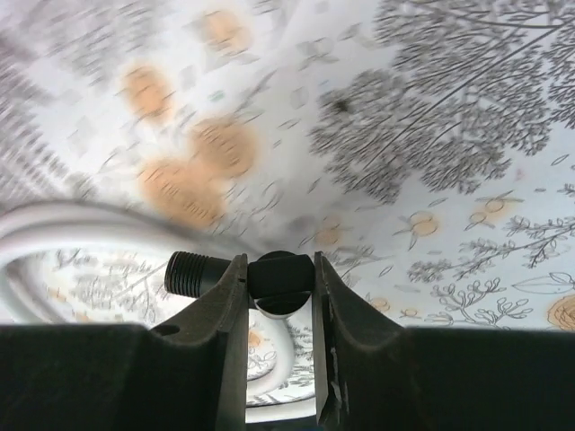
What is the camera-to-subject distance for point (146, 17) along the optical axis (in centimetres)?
12.6

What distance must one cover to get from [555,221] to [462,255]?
0.040 meters

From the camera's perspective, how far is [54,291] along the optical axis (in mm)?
293

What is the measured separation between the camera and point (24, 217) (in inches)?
8.98

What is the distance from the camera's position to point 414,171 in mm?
146

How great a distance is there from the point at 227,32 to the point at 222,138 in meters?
0.044

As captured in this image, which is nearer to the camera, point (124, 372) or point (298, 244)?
point (124, 372)

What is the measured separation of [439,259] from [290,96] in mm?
109

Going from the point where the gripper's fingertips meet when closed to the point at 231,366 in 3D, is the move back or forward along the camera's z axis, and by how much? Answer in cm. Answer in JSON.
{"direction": "back", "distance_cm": 7.0}

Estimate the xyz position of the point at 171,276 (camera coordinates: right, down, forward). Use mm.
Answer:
(-53, 26, 159)

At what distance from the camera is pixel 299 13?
0.115 meters

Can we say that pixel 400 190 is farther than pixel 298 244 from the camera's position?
No

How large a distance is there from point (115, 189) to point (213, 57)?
3.91 inches

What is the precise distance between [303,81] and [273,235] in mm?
86

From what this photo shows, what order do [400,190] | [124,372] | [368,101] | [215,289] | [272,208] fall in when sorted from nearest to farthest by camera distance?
1. [124,372]
2. [215,289]
3. [368,101]
4. [400,190]
5. [272,208]

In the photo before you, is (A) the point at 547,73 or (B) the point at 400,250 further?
(B) the point at 400,250

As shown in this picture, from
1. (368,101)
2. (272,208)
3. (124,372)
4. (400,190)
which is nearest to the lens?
(124,372)

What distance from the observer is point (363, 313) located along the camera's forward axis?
8.6cm

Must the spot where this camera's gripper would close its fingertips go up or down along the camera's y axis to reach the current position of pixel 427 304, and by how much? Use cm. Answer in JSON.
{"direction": "down", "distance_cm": 3.0}

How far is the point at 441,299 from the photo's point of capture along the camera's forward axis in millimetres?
197

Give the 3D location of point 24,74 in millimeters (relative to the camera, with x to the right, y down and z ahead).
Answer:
(-116, -64, 154)

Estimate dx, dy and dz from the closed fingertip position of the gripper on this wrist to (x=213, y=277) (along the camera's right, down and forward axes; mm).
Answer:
(-31, 6, 7)

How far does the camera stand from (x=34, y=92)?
159 millimetres

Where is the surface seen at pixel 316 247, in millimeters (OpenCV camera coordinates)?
(15, 15, 189)

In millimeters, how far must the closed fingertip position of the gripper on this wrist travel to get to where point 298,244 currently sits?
42

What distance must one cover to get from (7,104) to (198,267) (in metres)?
0.122

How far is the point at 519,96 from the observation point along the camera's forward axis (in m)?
0.118
